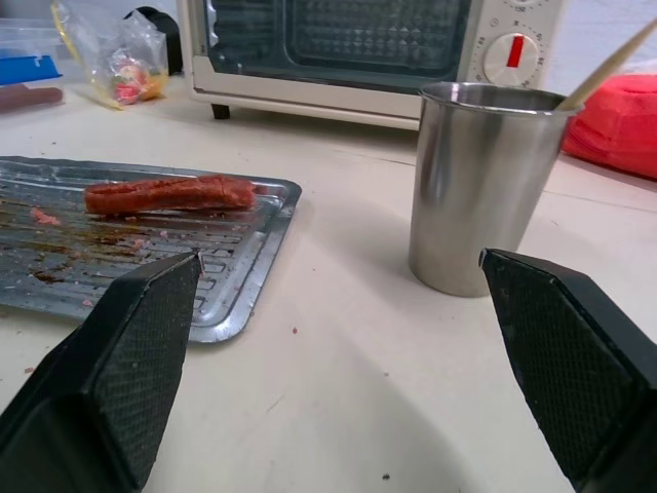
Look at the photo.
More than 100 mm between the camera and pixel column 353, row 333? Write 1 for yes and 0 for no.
1
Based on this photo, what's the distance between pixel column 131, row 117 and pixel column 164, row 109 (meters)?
0.050
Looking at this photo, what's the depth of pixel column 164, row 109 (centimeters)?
50.5
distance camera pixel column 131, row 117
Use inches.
18.4
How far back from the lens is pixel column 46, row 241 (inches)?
8.4
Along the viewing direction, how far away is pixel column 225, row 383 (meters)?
0.145
